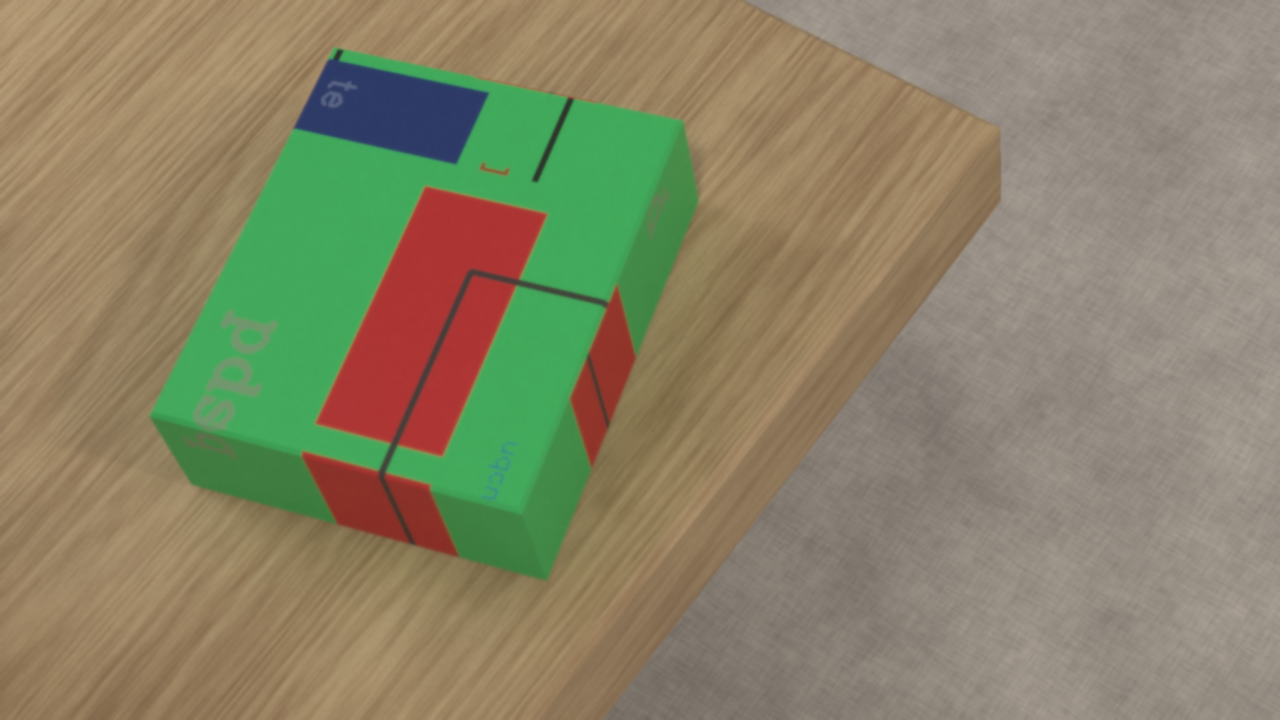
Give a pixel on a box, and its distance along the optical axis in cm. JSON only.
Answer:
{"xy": [433, 309], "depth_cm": 43.6}

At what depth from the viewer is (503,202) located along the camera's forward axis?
0.45m

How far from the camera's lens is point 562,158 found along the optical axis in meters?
0.45

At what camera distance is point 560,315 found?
431 millimetres

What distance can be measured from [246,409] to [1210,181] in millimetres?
1211

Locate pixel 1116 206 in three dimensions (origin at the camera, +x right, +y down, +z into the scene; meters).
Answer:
(0.307, -0.099, 1.552)

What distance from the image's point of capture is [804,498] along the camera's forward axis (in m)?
1.47

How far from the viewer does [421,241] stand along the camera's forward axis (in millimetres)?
444

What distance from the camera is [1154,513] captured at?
4.719ft

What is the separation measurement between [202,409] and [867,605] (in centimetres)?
103.3

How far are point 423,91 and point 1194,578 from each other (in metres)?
1.04

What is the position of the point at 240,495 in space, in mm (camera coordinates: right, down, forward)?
(-75, 25, 451)

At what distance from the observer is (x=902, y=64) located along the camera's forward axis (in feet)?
5.35

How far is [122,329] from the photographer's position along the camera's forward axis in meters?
0.48

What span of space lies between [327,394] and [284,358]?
12mm

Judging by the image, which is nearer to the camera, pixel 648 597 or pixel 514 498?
pixel 514 498

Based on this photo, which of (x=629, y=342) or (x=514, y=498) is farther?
(x=629, y=342)
